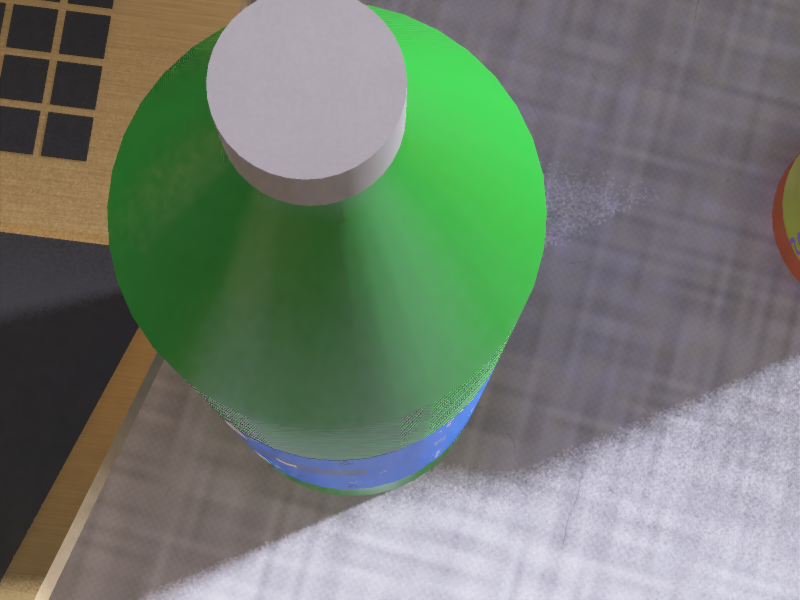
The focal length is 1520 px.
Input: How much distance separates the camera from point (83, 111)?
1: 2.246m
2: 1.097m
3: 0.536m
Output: 3
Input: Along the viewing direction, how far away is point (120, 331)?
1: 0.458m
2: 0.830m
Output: 1
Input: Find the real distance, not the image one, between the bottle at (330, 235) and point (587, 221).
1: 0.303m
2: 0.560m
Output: 1
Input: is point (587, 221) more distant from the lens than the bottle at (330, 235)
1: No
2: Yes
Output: 2
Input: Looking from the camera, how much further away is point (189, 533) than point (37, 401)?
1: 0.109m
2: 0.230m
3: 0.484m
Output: 1
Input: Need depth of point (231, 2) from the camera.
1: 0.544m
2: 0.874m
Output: 1
